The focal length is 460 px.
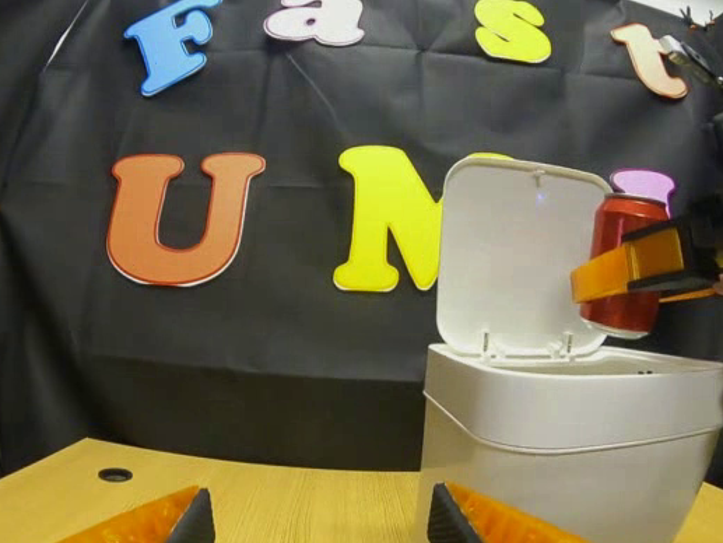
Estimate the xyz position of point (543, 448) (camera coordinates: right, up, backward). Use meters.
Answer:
(0.091, -0.095, -0.189)

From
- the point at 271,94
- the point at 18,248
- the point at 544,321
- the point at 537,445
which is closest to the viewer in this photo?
the point at 537,445

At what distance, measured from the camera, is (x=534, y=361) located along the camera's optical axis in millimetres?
390

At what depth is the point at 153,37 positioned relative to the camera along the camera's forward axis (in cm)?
85.7

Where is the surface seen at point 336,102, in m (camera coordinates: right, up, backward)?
(-0.046, 0.397, -0.864)

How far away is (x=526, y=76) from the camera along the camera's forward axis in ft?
2.987

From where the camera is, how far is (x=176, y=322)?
2.409ft

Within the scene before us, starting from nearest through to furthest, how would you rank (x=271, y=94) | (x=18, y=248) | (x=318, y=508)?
(x=318, y=508) → (x=18, y=248) → (x=271, y=94)

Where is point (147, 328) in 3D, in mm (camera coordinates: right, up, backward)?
(-379, -109, -722)

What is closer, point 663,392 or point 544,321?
point 663,392

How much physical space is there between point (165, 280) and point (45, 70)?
0.667m

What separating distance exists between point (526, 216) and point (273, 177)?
552mm

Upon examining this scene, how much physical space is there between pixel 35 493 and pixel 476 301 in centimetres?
59.7

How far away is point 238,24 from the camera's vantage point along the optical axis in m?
0.878

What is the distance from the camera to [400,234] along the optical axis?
0.833 meters

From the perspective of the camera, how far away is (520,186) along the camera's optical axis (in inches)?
16.01

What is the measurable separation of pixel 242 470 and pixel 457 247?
0.515 m

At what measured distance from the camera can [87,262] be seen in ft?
2.400

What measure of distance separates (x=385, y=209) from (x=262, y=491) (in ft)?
1.950

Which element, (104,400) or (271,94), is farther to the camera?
(271,94)

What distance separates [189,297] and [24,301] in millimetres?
342

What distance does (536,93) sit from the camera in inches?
35.74

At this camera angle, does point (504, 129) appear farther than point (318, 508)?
Yes
